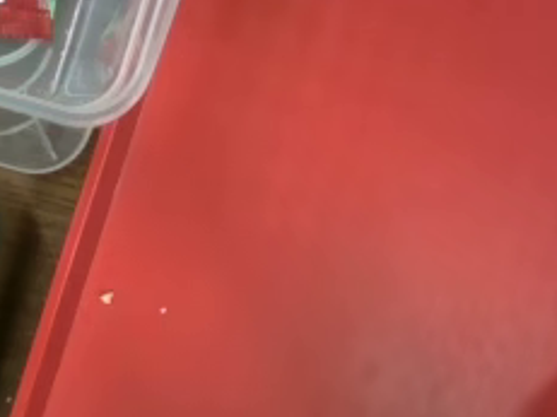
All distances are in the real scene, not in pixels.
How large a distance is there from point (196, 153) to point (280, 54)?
54 millimetres

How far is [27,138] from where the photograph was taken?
0.292 m

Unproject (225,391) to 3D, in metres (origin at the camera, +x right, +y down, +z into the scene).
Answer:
(-0.023, 0.078, 0.333)

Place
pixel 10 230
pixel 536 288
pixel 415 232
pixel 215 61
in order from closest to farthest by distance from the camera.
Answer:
pixel 10 230
pixel 215 61
pixel 415 232
pixel 536 288

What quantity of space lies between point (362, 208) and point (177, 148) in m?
0.088

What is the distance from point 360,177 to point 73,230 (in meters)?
0.129

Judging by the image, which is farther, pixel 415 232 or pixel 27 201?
pixel 415 232

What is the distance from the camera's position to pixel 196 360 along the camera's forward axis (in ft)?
1.073

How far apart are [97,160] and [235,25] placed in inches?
3.20

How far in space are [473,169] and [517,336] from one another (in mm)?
82

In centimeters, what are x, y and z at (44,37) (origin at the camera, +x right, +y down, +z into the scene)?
(-8.8, -6.5, 28.7)

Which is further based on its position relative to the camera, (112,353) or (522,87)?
(522,87)

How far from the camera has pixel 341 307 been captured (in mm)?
353

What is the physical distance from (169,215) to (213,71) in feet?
0.201

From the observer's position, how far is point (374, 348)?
1.186ft

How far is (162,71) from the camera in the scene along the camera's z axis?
0.315 m

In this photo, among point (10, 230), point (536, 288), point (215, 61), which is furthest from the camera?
point (536, 288)

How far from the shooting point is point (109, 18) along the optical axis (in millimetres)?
299

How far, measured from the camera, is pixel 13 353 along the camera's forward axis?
0.296 meters

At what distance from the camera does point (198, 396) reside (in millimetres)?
329

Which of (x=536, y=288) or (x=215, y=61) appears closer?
(x=215, y=61)

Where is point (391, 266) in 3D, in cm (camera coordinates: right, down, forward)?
(4.8, 2.6, 36.2)

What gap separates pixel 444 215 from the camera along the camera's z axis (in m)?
0.371
